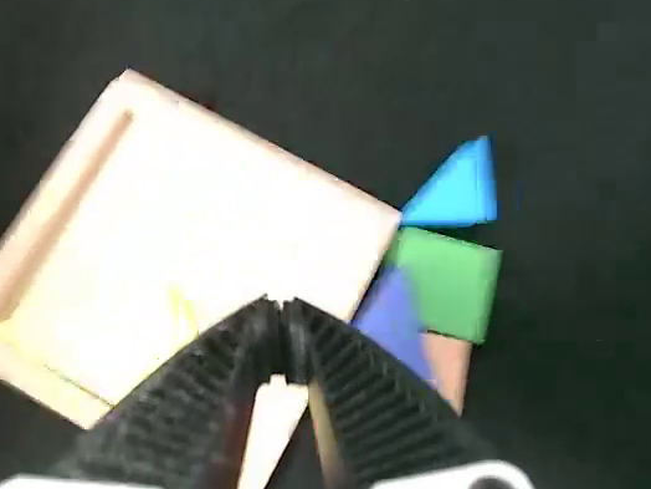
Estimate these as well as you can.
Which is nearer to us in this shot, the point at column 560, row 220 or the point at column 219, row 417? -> the point at column 219, row 417
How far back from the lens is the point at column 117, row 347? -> 0.207 m
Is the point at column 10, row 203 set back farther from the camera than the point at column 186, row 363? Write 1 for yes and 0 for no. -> 1
